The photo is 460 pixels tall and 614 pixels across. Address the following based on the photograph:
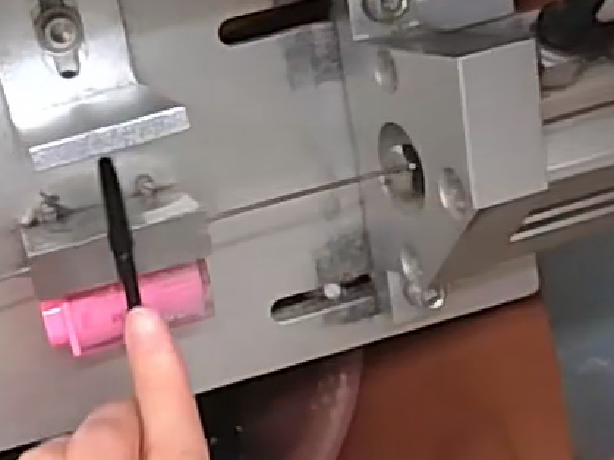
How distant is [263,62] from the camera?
0.890 ft

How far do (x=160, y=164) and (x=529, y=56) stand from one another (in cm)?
10.5

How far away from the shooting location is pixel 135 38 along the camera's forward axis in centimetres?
25.5

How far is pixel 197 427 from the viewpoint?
0.767 feet

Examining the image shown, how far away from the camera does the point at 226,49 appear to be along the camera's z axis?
266 millimetres

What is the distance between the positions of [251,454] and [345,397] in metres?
0.061

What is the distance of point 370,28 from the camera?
26.8 cm

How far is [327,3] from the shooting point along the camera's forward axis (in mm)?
274

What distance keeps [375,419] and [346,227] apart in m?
0.224

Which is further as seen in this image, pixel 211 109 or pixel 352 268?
pixel 352 268

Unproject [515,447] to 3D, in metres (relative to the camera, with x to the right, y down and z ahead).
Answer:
(0.097, 0.105, 0.472)

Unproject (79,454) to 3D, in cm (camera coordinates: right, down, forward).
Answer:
(-5.5, 5.5, 21.6)

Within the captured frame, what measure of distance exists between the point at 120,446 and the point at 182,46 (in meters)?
0.115

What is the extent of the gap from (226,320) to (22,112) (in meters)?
0.091

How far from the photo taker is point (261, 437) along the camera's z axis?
508 millimetres

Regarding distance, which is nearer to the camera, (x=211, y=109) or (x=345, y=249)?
(x=211, y=109)

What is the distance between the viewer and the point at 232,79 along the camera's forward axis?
0.885 feet

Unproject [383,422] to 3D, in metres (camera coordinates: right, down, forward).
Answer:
(0.037, 0.100, 0.491)

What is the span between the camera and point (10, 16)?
23.5cm

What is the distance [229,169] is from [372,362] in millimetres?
251

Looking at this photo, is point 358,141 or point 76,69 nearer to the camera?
point 76,69
